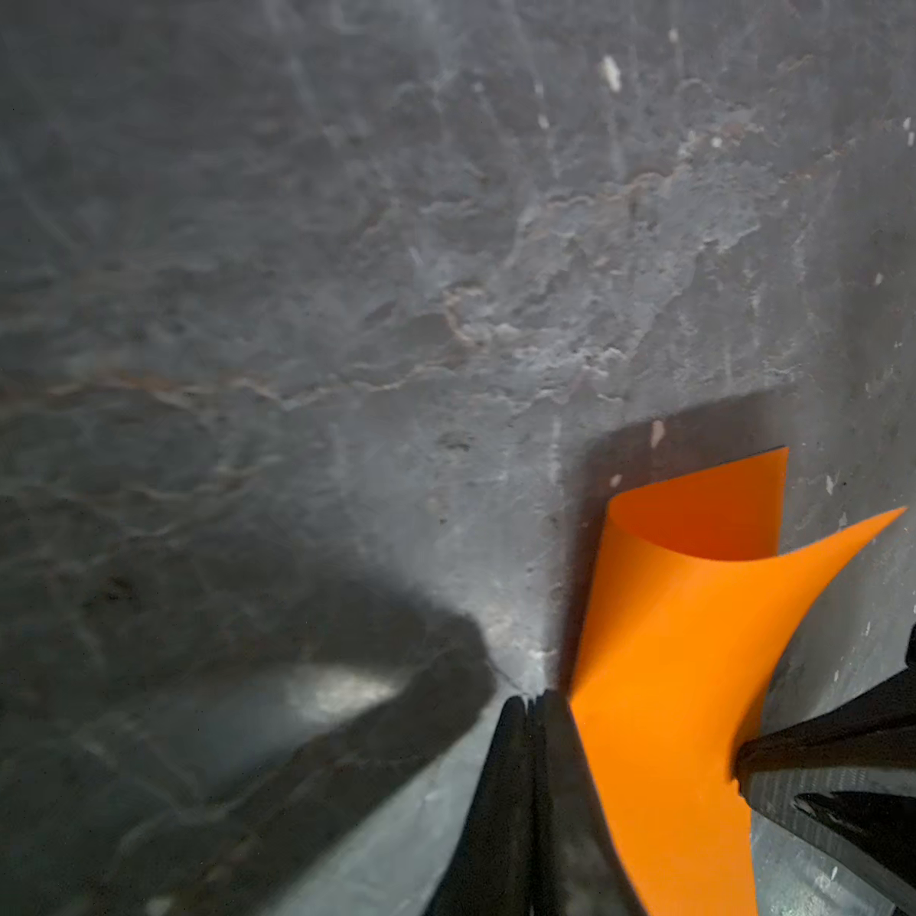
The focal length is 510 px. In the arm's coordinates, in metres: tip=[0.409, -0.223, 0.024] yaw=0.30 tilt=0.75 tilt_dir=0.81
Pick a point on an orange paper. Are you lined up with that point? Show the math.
Orange paper: pixel (697, 604)
Spot straight below the gripper: (500, 706)
Offset right in the picture: about 0.050 m
Offset up in the picture: about 0.009 m
Picture right, in the arm's axes = (cos(yaw), sin(yaw)) = (cos(0.30), sin(0.30)) = (0.955, 0.296)
Picture up, in the arm's axes = (-sin(yaw), cos(yaw)) = (-0.296, 0.955)
Move = offset right * picture right + offset up * picture up = 0.050 * (0.955, 0.296) + 0.009 * (-0.296, 0.955) = (0.045, 0.023) m
New position = tip + move = (0.409, -0.223) + (0.045, 0.023) = (0.454, -0.200) m
Distance to move = sqrt(0.045^2 + 0.023^2) = 0.051 m
Lined up (within 0.02 m)? 0.051 >= 0.02, so no
